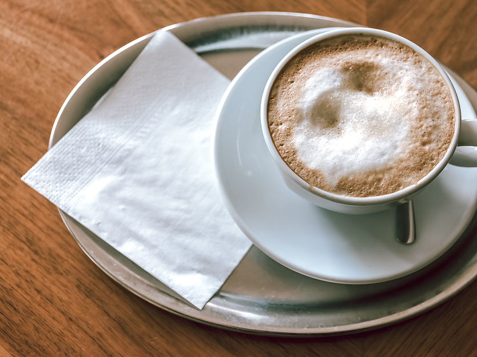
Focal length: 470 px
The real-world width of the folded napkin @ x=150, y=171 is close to 0.108m.
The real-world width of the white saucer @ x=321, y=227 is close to 0.144m.
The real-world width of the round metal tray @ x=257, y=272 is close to 0.193m.
